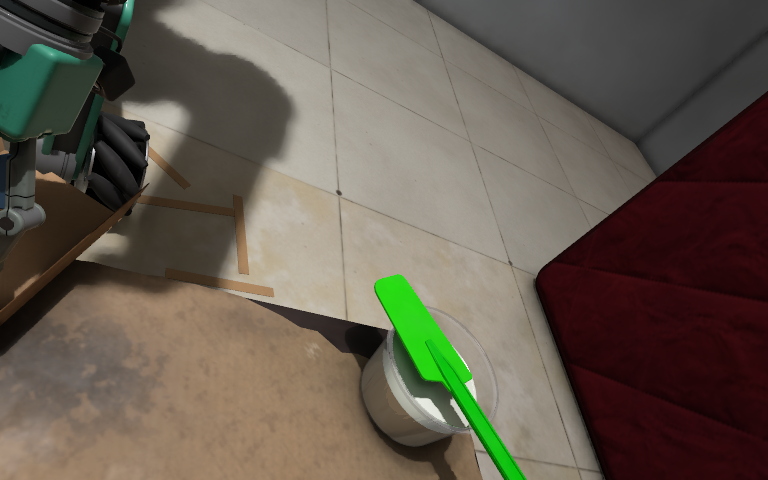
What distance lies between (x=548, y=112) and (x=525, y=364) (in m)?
1.240

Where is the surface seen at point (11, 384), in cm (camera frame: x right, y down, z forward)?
(-22.9, 8.9, 33.5)

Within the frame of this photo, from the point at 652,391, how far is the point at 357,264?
1.584 feet

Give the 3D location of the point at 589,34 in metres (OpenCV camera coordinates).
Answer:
(0.742, -0.742, 1.971)

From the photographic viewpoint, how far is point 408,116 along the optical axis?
124.8cm

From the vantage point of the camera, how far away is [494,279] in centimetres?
102.8

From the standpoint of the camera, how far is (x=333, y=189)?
0.912m

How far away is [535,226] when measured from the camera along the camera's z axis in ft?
4.186

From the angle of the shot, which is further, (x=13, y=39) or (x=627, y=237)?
(x=627, y=237)

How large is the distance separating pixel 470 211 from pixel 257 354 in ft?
2.500

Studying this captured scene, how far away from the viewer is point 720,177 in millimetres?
833

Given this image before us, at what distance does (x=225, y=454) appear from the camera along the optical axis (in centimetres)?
38.4

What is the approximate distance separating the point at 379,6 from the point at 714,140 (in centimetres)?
104.4

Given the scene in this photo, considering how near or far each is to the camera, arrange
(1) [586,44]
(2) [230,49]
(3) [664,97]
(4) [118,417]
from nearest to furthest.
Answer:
(4) [118,417] < (2) [230,49] < (1) [586,44] < (3) [664,97]

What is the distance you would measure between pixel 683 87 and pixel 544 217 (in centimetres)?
129.6

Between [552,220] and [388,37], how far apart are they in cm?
65.6

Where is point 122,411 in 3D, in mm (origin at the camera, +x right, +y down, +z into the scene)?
(-173, 114, 362)

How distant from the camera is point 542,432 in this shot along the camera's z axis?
836 mm

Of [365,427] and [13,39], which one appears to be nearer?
[13,39]

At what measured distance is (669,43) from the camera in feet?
6.665

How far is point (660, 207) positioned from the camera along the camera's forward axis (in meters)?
0.903

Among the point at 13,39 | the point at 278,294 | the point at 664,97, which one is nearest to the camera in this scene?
the point at 13,39

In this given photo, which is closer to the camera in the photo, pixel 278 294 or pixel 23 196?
pixel 23 196
